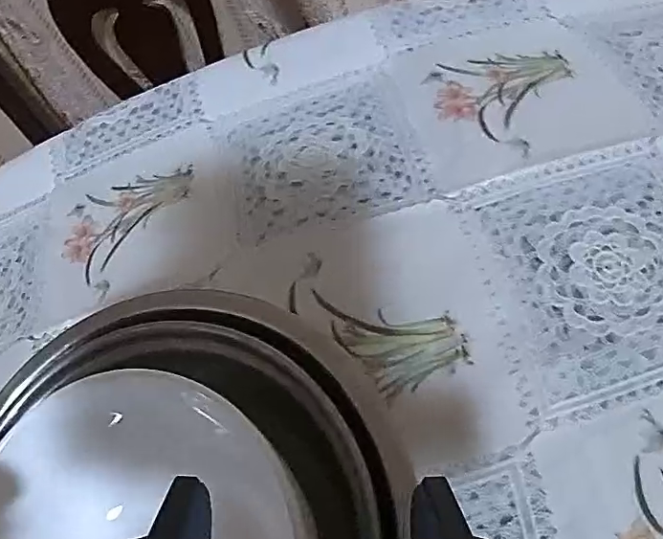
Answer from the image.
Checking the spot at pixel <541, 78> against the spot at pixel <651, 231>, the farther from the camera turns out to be the spot at pixel <541, 78>.
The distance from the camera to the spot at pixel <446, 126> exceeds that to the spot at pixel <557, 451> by 9 centimeters.
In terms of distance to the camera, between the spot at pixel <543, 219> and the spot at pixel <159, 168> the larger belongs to the spot at pixel <159, 168>.
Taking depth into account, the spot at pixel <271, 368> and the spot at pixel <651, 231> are 15 centimeters apart.
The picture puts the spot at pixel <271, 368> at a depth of 16 centimeters.
